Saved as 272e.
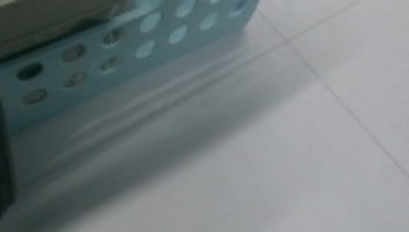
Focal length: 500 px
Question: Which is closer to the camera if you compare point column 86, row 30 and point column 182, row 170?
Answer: point column 86, row 30

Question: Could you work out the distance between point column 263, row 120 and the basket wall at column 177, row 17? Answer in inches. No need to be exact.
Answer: 2 inches

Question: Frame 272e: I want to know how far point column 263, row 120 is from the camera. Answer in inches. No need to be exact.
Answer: 8 inches

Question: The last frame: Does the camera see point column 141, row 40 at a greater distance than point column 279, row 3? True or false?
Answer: false

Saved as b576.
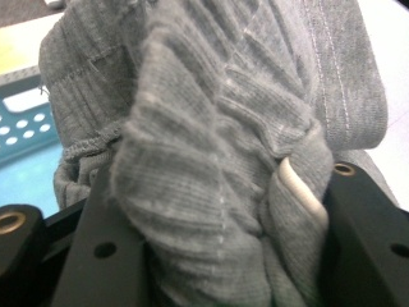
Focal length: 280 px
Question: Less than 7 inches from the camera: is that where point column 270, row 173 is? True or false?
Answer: true

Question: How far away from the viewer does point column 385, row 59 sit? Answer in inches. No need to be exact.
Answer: 18 inches

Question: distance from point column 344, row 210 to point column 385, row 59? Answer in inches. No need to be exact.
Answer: 19 inches

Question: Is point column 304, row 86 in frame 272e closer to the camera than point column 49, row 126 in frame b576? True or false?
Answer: true

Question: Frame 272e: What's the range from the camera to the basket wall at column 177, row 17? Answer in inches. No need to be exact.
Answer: 7 inches

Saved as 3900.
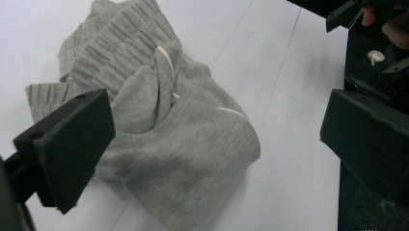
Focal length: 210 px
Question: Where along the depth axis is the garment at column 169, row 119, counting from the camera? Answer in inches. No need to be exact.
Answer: 6 inches

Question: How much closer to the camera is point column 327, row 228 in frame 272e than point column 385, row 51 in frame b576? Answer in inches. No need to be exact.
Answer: 11 inches

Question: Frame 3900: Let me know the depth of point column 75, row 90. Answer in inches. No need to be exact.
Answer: 7 inches

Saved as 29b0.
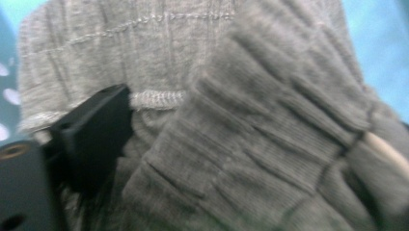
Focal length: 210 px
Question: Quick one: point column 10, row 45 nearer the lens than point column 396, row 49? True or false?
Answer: true

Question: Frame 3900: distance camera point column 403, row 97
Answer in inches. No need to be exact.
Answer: 13 inches

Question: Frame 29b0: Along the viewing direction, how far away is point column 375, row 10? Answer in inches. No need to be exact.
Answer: 4 inches

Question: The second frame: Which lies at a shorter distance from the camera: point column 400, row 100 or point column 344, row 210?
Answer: point column 344, row 210

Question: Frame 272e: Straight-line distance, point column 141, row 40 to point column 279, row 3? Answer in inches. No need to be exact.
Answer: 4 inches

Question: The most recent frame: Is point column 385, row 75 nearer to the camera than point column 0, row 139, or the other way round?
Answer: point column 0, row 139

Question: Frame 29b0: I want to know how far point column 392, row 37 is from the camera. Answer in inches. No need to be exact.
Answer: 4 inches

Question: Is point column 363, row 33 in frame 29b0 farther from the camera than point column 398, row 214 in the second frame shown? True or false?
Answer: true

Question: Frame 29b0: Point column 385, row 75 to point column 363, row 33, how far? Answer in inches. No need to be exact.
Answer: 1 inch

